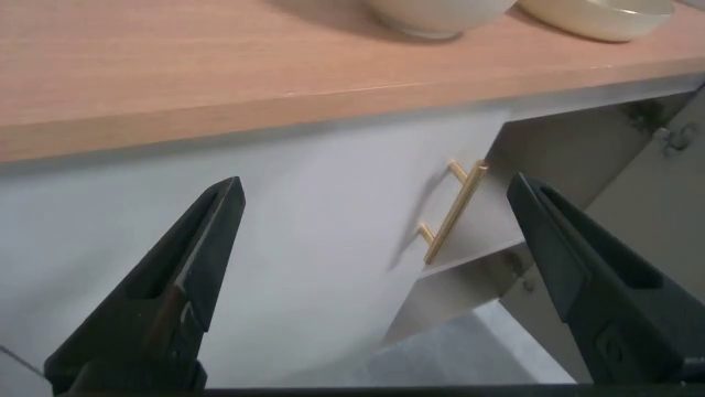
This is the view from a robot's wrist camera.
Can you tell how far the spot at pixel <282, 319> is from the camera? about 14.7 in
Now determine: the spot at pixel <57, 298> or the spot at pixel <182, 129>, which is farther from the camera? the spot at pixel <57, 298>
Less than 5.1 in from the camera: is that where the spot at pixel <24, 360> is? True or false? false
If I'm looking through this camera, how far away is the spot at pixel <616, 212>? about 23.4 in
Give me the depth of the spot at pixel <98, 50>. about 5.6 in
